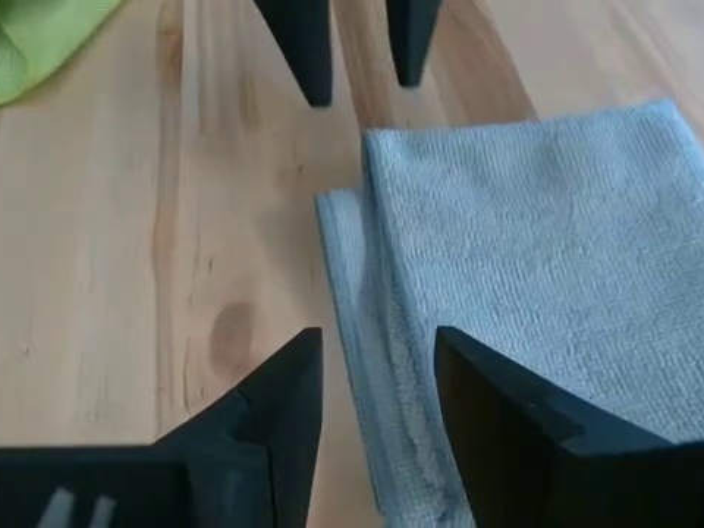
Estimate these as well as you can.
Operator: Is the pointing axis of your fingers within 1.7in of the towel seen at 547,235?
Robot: No
